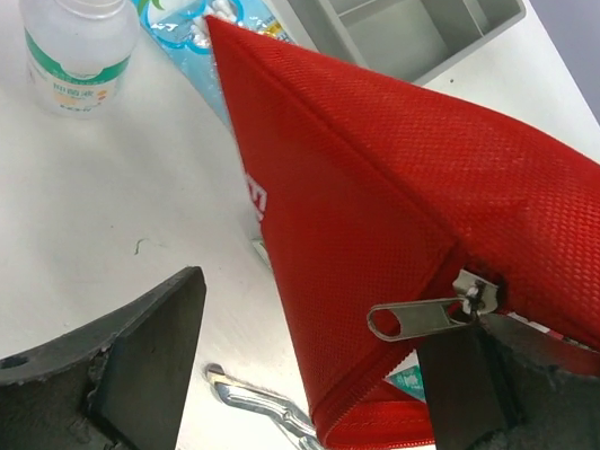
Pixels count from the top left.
less depth (the point at (112, 422) vs the point at (165, 56)) - the point at (112, 422)
less depth (the point at (164, 306) vs the point at (120, 444)) - the point at (120, 444)
less depth (the point at (86, 8) vs the point at (150, 99)) - the point at (86, 8)
camera depth of the point at (107, 52) - 19cm
